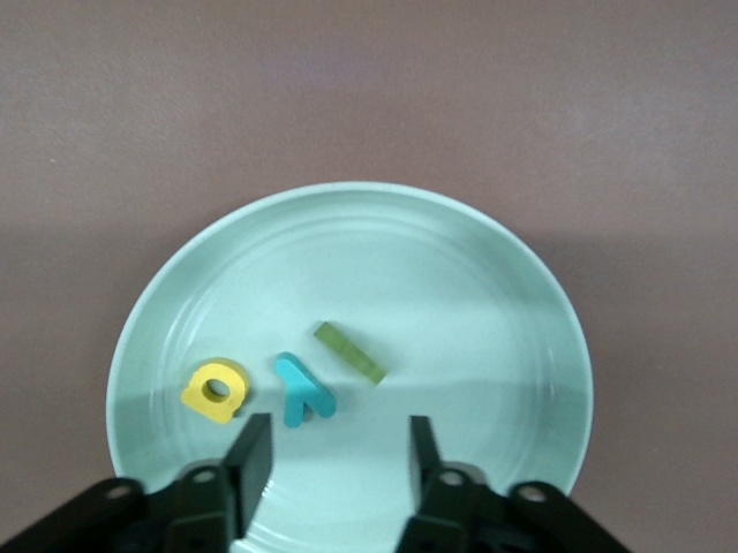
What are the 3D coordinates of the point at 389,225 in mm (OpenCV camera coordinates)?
(7, -21, 181)

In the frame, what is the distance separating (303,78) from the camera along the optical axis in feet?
0.588

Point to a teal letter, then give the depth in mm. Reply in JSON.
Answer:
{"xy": [303, 389], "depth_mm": 196}

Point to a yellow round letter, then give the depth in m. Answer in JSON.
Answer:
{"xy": [215, 391], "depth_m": 0.197}

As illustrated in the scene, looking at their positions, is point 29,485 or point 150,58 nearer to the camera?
point 150,58

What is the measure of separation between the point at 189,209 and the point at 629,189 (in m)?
0.191

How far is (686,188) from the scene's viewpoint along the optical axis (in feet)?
0.654

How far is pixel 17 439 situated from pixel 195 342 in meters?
0.096

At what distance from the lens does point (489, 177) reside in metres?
0.192

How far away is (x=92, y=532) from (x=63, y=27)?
0.178 meters

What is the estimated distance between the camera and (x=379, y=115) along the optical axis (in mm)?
184

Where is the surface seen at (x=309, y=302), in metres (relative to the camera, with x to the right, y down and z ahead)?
(-0.027, 0.010, 0.192)

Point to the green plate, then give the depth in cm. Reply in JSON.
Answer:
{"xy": [461, 277], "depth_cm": 19.1}

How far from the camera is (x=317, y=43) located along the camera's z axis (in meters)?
0.177

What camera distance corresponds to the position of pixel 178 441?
0.195 meters

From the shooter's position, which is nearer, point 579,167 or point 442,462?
point 442,462

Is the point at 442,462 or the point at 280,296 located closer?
the point at 442,462

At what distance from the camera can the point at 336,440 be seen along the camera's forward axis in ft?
0.678

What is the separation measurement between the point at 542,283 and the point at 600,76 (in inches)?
3.66

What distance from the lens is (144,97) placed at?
17.6cm
